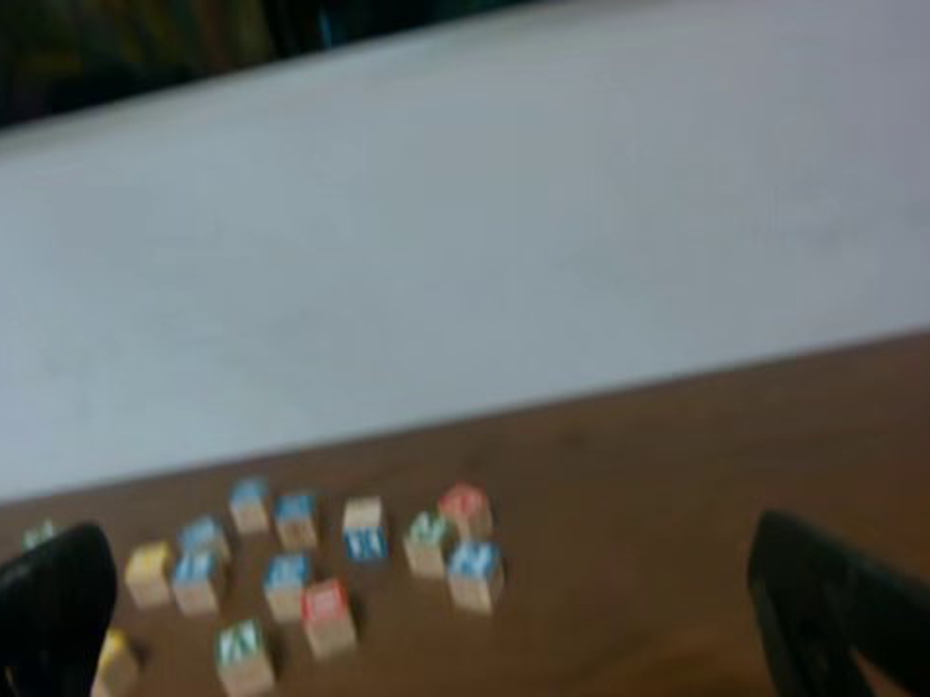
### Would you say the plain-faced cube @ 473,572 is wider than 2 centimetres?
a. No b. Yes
b

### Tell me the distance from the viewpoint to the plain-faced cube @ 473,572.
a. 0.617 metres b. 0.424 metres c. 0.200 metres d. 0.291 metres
b

